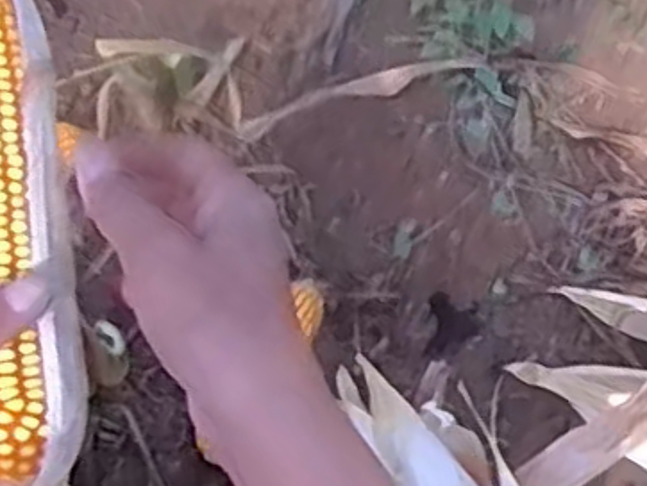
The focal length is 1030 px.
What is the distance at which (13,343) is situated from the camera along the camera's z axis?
371 mm

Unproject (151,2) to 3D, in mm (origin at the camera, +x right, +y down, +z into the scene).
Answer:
(-189, -265, 1145)

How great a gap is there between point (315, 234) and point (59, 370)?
0.62m

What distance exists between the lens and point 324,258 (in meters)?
0.98

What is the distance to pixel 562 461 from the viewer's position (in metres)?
0.76

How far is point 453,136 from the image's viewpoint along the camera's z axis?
1021 mm

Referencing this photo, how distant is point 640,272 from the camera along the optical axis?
3.132 feet

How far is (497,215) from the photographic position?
96.7 cm

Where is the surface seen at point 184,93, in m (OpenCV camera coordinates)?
(-0.134, -0.145, 1.006)

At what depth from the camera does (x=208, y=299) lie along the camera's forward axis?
34.8cm

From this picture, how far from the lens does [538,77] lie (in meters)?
1.06

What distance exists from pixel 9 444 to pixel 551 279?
65.7cm

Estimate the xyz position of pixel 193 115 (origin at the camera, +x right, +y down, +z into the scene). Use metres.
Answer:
(-0.127, -0.126, 1.020)

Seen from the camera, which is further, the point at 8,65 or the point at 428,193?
the point at 428,193

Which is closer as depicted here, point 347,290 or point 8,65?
point 8,65

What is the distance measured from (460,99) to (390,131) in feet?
0.26

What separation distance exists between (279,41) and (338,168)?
0.592 ft

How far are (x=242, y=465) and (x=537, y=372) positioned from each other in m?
0.58

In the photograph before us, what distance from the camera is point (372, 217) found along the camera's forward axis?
39.24 inches

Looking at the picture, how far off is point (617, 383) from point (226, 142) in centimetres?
44.7
